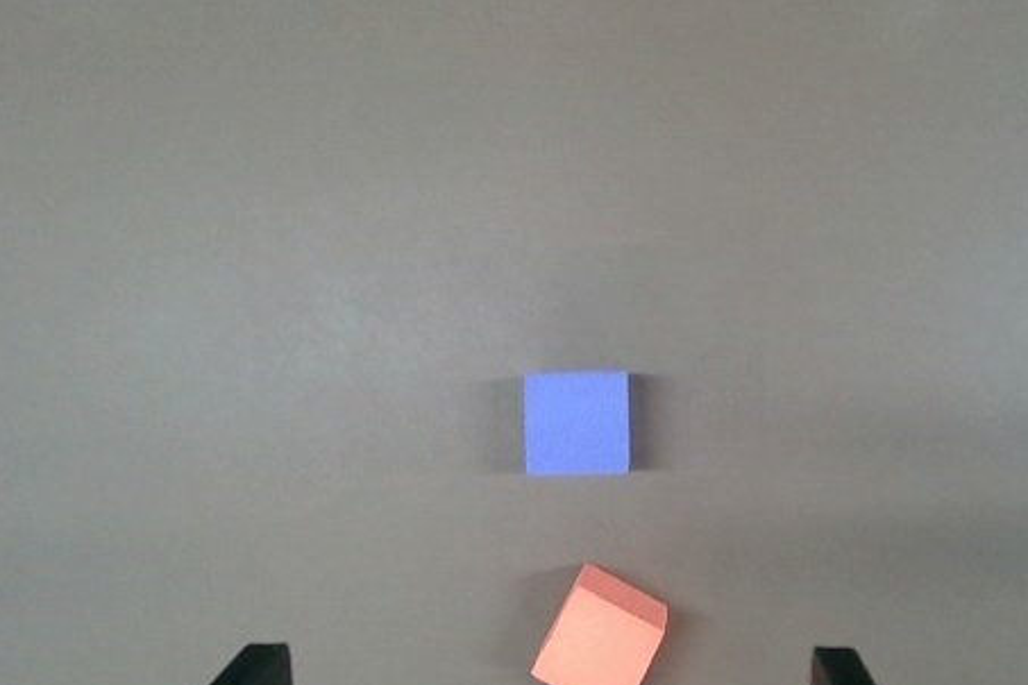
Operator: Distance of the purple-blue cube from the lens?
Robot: about 0.520 meters
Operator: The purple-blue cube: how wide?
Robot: about 0.062 meters
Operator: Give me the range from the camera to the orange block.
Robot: about 0.519 meters
